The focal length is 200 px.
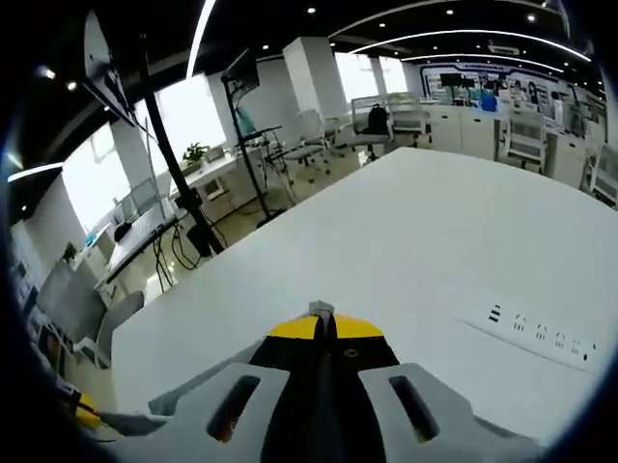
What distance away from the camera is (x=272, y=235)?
0.444 meters

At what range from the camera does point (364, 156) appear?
318.2cm

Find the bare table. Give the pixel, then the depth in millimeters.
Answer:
[406, 241], 325 millimeters

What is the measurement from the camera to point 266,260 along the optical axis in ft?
1.228

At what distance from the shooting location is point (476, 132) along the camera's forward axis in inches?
60.66

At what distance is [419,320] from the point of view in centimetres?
20.4

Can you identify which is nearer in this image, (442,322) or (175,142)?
(442,322)

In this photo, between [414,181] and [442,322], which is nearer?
[442,322]

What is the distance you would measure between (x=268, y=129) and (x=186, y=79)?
344.6cm

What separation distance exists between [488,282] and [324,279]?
247mm

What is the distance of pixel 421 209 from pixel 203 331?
46.4cm

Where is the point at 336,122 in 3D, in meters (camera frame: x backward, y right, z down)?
(-3.112, 0.270, -1.717)

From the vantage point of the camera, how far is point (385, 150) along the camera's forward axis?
2791 millimetres

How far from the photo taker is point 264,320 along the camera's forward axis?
26.1 cm

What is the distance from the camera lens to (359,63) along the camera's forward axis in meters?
4.176

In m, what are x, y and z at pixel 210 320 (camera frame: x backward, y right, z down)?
(-0.274, -0.182, 0.159)

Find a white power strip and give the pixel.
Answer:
[536,338]

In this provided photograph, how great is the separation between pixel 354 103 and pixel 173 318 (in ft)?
9.356
